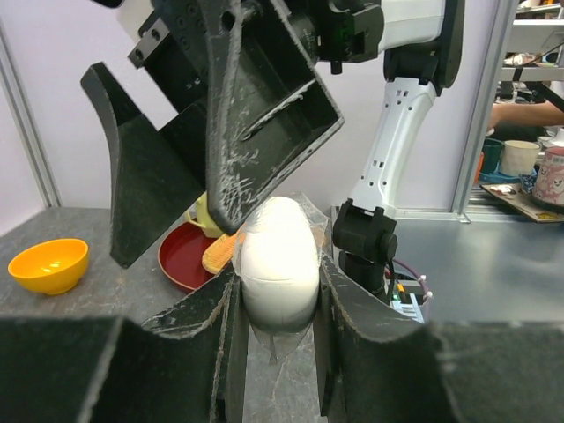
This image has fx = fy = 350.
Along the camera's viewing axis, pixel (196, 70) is 0.182 metres out.
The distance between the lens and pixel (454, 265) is 0.624 metres.
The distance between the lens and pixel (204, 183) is 0.231 metres.
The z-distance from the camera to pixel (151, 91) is 0.758 metres.
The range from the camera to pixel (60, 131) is 0.817 metres.
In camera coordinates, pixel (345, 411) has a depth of 0.071 metres.
